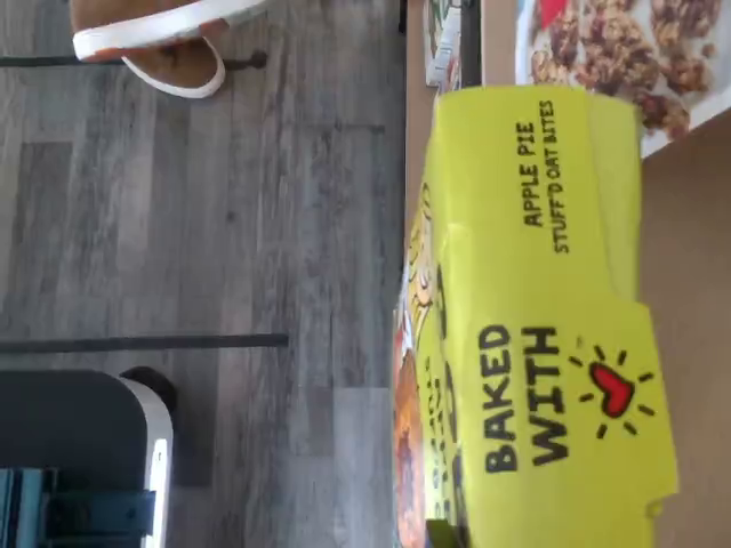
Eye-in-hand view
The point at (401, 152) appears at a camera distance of 1123 mm.
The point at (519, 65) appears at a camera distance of 329 mm.
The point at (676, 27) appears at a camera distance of 228 mm.
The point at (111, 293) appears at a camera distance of 1057 mm.
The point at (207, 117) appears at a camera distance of 1129 mm.
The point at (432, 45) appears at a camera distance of 987 mm.
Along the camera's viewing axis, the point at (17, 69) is 1147 mm out.
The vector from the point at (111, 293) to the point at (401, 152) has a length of 506 mm.
